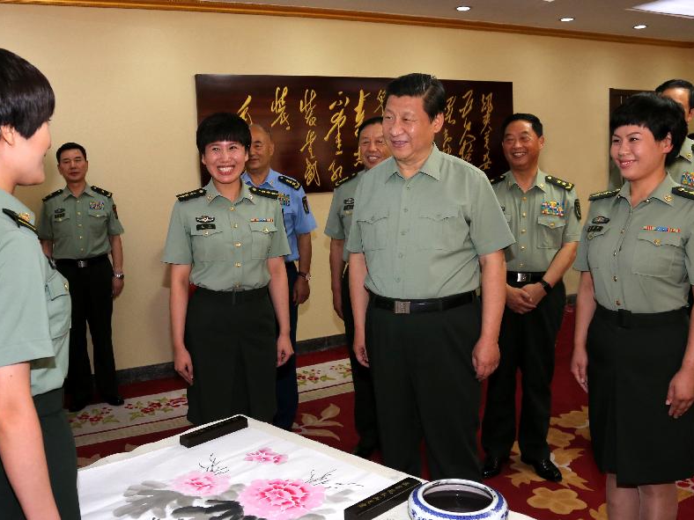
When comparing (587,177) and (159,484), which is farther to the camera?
(587,177)

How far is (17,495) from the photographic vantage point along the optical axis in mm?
1060

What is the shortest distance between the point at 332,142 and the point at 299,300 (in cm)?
207

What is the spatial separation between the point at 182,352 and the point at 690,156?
8.44ft

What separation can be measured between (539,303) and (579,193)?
4388 mm

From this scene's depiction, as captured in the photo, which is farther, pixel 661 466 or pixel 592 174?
pixel 592 174

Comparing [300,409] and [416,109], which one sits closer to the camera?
[416,109]

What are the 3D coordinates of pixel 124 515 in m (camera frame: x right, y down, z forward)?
(-0.42, 0.48, 1.24)

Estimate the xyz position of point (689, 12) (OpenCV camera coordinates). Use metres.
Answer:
(3.22, -2.33, 6.34)

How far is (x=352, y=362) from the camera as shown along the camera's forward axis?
11.6 ft

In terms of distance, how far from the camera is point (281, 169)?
17.3 ft

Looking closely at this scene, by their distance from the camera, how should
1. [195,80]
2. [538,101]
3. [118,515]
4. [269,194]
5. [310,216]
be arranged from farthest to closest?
[538,101] > [195,80] > [310,216] > [269,194] > [118,515]

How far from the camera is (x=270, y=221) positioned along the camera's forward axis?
2.79 m

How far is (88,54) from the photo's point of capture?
4.56 m

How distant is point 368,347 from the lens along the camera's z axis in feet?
8.06

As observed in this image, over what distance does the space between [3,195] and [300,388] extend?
3.69 metres

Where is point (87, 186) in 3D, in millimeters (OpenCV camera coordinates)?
(-1749, -493, 4444)

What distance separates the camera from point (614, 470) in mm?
2140

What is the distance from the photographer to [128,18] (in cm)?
465

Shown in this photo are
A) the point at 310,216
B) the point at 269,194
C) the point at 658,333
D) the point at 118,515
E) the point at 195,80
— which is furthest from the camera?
the point at 195,80

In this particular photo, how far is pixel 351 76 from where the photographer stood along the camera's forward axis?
18.2ft

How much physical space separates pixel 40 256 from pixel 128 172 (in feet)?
12.7

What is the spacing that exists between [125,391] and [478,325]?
3222 millimetres
